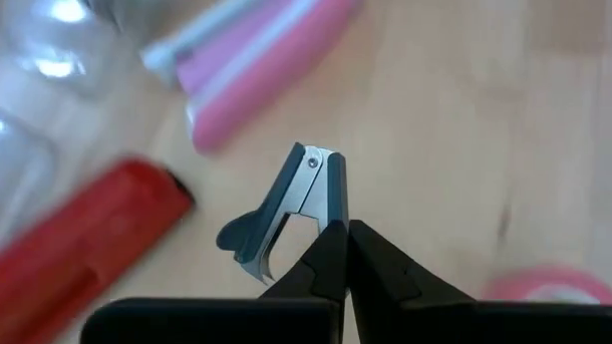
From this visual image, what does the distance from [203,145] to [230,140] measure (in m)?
0.02

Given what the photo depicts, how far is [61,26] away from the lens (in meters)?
0.30

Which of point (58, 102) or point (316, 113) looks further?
point (58, 102)

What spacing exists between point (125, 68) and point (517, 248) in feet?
1.04

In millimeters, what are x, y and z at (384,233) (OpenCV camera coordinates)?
(49, 38, 201)

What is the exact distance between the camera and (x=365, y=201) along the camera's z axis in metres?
0.21

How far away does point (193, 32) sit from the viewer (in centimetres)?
23.3

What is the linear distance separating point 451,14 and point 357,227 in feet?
0.73

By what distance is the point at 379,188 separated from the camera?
0.21 metres

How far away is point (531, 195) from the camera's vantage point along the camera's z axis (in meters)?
0.20

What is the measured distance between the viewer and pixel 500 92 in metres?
0.22

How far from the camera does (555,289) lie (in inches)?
6.93

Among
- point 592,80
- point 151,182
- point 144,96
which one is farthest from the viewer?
point 144,96

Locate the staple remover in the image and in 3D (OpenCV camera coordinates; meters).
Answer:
(289, 208), at (-0.006, 0.014, 0.122)

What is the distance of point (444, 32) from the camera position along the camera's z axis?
9.51 inches

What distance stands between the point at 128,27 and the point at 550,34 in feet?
1.11

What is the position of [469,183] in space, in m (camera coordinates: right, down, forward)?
(0.104, 0.007, 0.203)

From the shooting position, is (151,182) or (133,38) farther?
(133,38)
